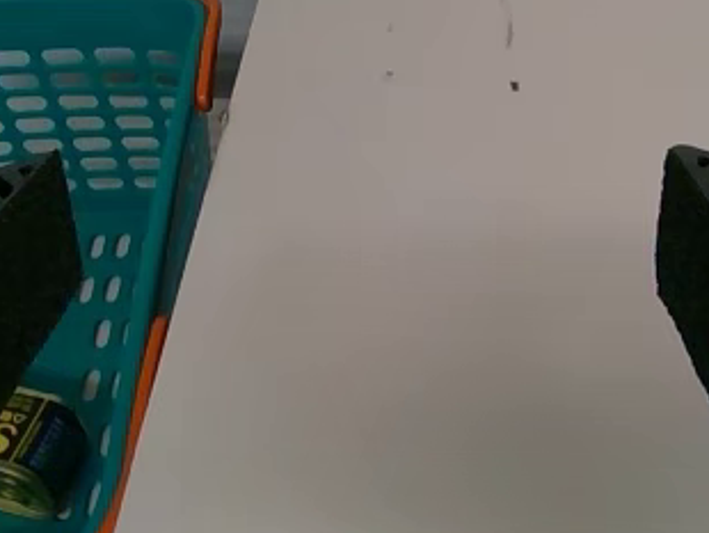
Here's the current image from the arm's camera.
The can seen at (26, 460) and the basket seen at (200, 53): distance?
23.6 cm.
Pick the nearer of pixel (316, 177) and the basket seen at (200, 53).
Pixel (316, 177).
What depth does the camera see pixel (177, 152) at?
41.1 cm.
